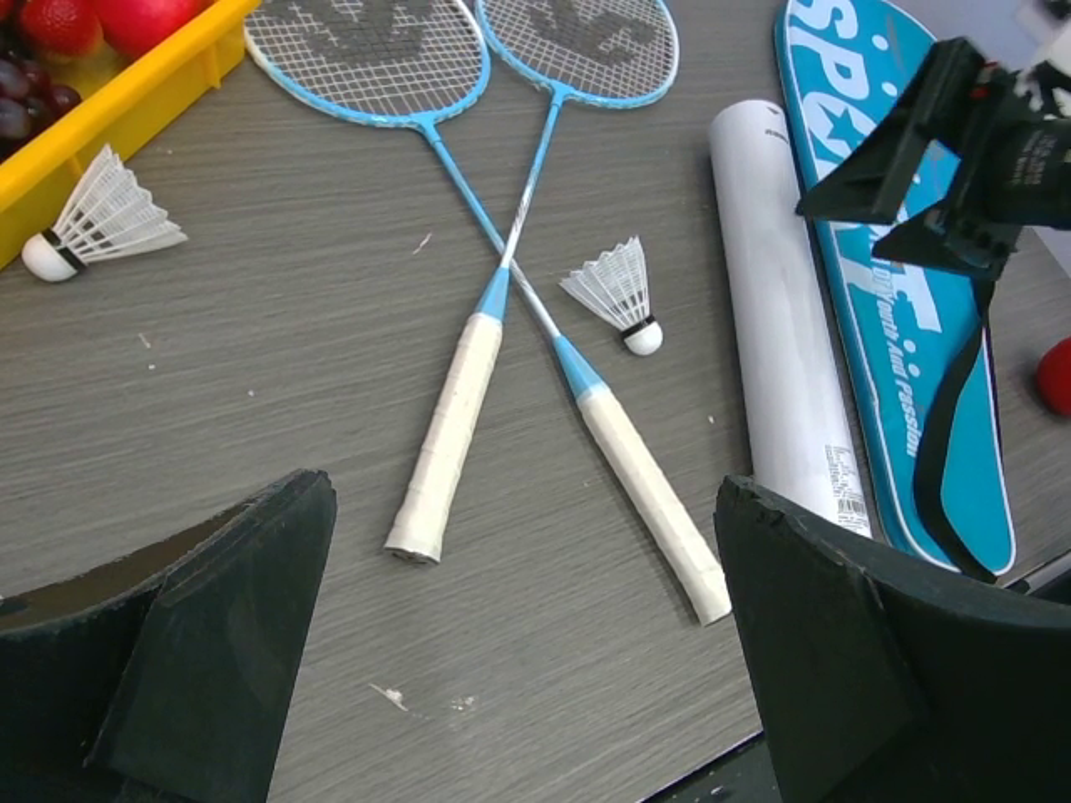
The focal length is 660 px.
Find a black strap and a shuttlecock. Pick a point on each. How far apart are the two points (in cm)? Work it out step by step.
Black strap: at (931, 460), depth ≈ 48.4 cm
Shuttlecock: at (109, 218), depth ≈ 35.6 cm
Offset in the image plane ≈ 54.6 cm
Depth offset = 48.4 - 35.6 = 12.8 cm
Distance = sqrt(offset in the image plane^2 + depth offset^2) = sqrt(54.6^2 + 12.8^2) = 56.1 cm
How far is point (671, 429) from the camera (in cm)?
45.7
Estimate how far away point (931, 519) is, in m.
0.456
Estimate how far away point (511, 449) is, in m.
0.415
